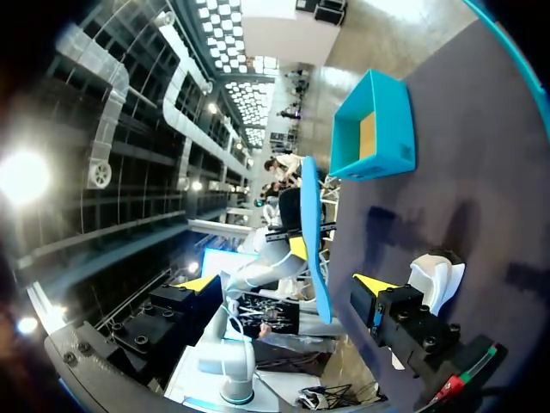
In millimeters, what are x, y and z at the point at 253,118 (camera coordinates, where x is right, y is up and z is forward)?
(-1526, 4171, 7255)

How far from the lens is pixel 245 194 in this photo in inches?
306.83

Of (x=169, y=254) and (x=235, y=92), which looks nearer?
(x=169, y=254)

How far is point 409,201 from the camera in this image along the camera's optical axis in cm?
41.9

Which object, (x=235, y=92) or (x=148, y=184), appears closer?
(x=148, y=184)

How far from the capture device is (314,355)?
2.218 m

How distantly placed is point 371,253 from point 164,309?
644 mm

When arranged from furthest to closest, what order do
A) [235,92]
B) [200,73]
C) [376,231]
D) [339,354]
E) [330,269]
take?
[235,92] > [200,73] > [339,354] > [330,269] > [376,231]

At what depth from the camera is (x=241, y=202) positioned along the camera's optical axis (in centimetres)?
777.1

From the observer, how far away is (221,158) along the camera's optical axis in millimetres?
7415

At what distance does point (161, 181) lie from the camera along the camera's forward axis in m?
4.977

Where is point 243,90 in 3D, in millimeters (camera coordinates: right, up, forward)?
(-1917, 5311, 6529)

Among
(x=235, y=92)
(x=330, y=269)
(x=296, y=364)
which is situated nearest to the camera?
(x=330, y=269)

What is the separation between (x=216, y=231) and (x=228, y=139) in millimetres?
4102

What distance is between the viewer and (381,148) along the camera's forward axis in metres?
0.378

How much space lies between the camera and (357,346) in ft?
1.658

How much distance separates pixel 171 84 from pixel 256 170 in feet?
16.463

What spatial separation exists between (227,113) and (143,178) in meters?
4.930

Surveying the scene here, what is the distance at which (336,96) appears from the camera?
3.286 metres

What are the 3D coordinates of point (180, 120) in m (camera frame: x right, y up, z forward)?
(-3.399, 2.925, 4.525)

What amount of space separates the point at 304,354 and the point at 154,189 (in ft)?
19.548

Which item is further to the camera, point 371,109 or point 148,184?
point 148,184

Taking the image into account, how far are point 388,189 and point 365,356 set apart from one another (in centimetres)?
58.5
